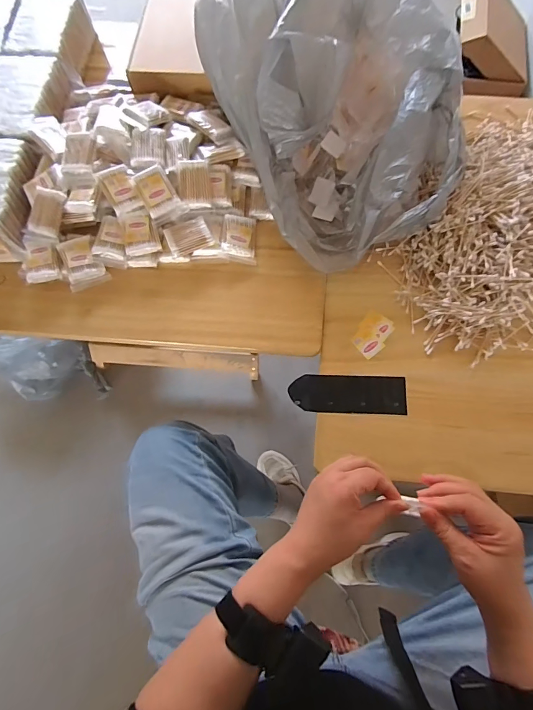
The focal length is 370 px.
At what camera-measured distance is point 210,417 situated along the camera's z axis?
42.10 inches

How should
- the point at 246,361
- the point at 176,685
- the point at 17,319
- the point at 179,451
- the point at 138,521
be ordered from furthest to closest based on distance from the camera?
1. the point at 246,361
2. the point at 17,319
3. the point at 179,451
4. the point at 138,521
5. the point at 176,685

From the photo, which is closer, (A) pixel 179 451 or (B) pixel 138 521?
(B) pixel 138 521

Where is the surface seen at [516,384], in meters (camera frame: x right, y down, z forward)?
(0.385, 0.046, 0.559)

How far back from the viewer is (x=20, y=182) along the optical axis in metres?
0.662

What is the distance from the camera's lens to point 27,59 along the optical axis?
734 millimetres

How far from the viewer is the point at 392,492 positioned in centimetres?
36.7

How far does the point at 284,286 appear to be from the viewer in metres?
0.631

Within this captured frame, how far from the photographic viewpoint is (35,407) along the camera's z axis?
3.385ft

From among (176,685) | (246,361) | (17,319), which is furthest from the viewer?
(246,361)

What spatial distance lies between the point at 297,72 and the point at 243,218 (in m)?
0.220

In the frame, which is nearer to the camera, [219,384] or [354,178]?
[354,178]

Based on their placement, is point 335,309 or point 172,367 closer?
point 335,309

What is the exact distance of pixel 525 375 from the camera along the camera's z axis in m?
0.565

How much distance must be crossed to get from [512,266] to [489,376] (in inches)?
6.93

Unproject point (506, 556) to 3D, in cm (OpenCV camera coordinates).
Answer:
(21.6, 18.1, 32.0)

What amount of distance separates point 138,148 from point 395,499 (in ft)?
2.185

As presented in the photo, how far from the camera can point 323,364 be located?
586mm

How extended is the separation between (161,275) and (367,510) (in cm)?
49.4

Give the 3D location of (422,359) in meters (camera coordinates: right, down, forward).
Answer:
(0.247, 0.009, 0.579)

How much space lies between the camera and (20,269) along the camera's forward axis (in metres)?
0.656

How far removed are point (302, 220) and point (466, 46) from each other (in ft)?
4.042

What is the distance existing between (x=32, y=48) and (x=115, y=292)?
52.5 cm
